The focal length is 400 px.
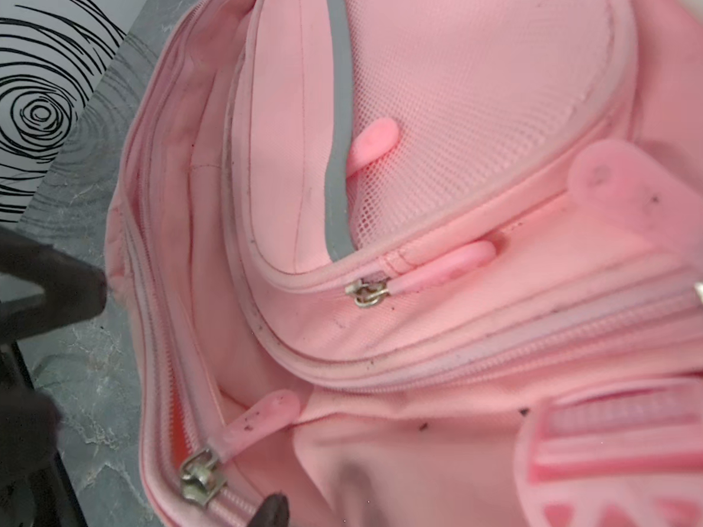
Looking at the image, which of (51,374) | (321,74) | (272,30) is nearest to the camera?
(321,74)

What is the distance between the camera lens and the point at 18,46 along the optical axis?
1.333ft

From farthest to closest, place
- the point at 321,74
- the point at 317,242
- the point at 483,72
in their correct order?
the point at 321,74, the point at 317,242, the point at 483,72

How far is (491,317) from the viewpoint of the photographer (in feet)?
0.294

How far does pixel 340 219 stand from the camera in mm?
125

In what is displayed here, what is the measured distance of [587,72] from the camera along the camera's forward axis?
0.283 feet

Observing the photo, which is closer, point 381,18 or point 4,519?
point 381,18

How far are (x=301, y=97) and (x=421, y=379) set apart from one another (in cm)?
11.0

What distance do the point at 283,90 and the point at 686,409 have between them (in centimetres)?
15.8

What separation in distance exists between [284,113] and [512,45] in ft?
0.295

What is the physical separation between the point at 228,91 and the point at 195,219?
0.251 ft

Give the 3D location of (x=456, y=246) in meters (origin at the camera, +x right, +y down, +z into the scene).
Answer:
(0.027, -0.004, 0.099)

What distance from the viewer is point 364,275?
0.113 meters

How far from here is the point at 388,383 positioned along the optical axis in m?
0.109

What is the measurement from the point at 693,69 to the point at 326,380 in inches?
4.51

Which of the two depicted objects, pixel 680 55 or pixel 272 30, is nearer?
pixel 680 55

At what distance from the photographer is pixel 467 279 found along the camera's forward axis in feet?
0.318

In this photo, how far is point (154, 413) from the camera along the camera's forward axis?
0.131 metres

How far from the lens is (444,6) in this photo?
4.93 inches

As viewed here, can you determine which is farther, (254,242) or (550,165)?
(254,242)

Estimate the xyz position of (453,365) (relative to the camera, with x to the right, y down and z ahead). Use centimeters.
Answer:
(2.5, 2.2, 9.6)

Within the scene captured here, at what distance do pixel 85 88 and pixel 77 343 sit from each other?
0.999ft

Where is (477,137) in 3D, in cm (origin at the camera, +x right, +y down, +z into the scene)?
(3.3, -3.1, 10.1)
